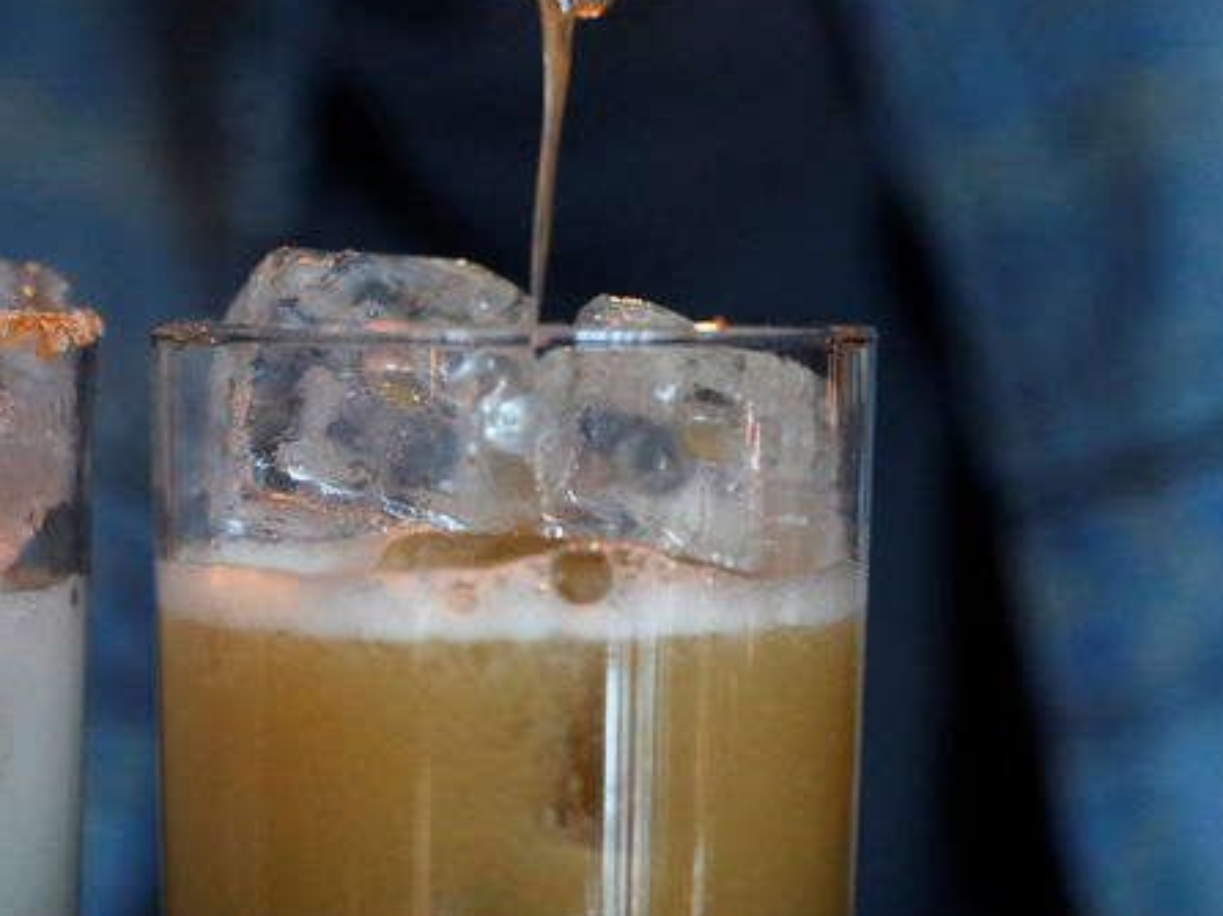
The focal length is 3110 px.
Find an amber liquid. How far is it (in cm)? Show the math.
Pixel: (508, 865)
Edges: (168, 865), (848, 865)
Span in the image = 848 − 168 = 680 px
Real span ≈ 7.7 cm
Distance = focal length × real span / span in the image = 3110 × 7.7 / 680 = 35.2 cm
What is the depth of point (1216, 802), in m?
0.495
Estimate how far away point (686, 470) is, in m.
0.354
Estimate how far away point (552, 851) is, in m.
0.349
